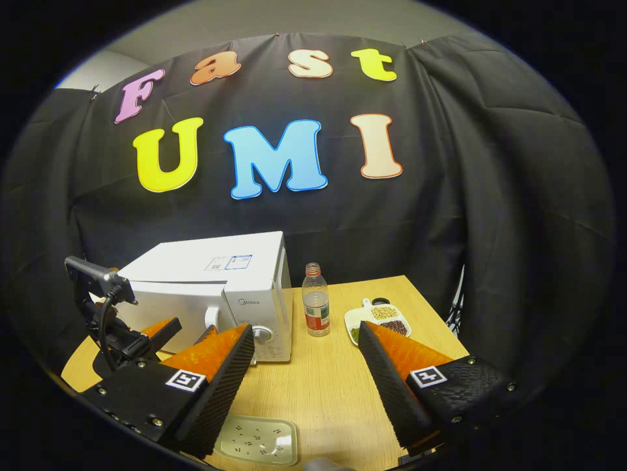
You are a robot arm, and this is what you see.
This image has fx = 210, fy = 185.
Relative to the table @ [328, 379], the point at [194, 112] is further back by 24.2 cm.
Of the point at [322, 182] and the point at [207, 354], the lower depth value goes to the point at [207, 354].
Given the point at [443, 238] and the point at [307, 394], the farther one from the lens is the point at [443, 238].
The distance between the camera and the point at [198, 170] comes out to 63.3 cm.
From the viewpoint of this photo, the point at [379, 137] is 66.3 cm away.
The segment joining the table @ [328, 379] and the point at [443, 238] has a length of 68.0 cm.
